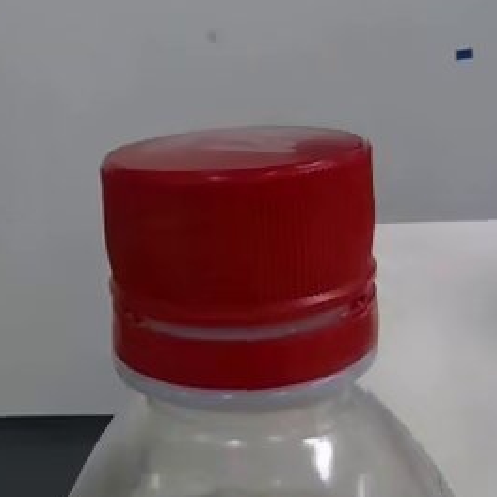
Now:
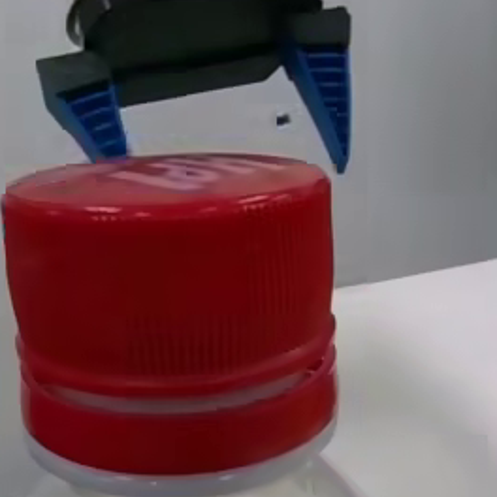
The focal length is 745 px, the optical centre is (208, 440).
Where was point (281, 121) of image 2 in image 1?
[461, 56]
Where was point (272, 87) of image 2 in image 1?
[460, 16]
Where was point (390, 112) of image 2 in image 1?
out of view
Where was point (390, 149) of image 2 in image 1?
out of view
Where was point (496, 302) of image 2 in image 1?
out of view
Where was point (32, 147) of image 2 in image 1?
[191, 41]
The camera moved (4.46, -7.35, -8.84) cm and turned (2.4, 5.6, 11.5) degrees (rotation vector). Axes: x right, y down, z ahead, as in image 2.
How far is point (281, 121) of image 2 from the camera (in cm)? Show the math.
In image 1: (461, 56)
Lens distortion: too large to triangulate
Depth ≈ 163.0 cm
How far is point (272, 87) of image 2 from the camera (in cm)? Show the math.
In image 1: (460, 16)
Lens distortion: too large to triangulate
Depth ≈ 159.0 cm
